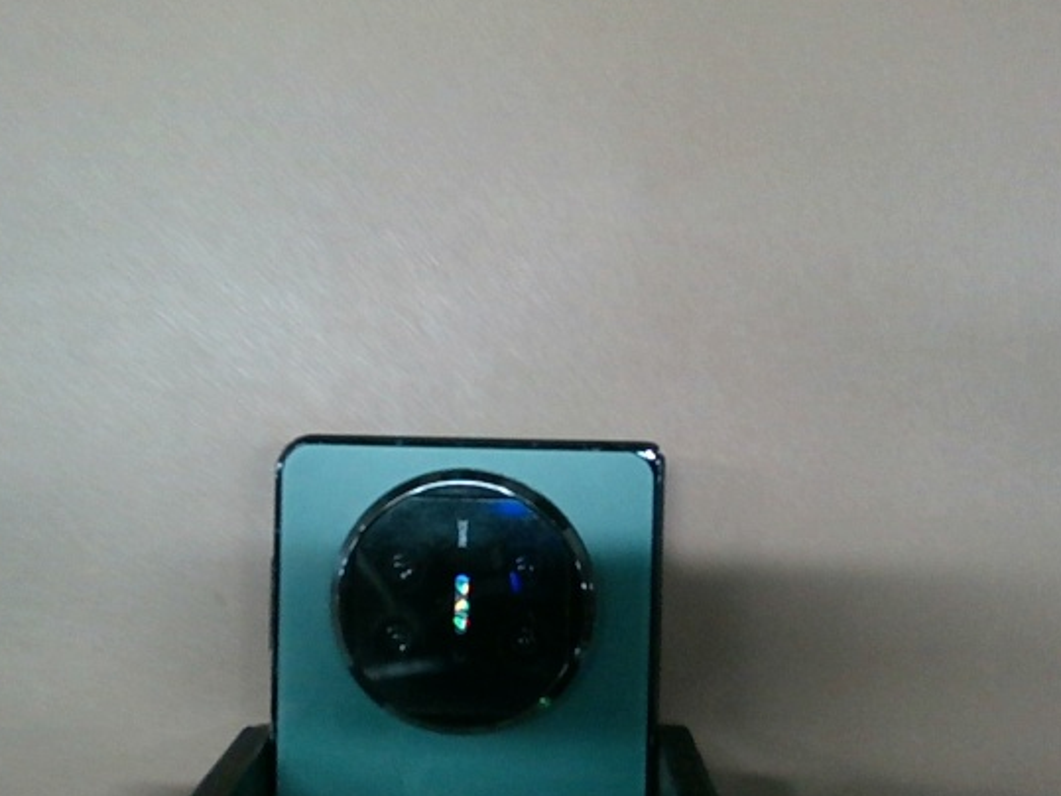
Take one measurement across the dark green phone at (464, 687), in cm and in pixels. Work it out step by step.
True size ≈ 6.8 cm
Endpoints: (273, 683), (653, 691)
Apparent size = √((653 - 273)² + (691 - 683)²) = 380 px
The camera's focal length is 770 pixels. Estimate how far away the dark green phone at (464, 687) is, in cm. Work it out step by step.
Depth = focal length · true size / apparent size = 770 · 6.8 / 380 = 13.8 cm
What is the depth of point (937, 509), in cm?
15.5
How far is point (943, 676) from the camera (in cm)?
15.5
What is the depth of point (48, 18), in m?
0.15
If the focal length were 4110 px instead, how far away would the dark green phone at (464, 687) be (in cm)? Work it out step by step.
Depth = focal length · true size / apparent size = 4110 · 6.8 / 380 = 73.5 cm
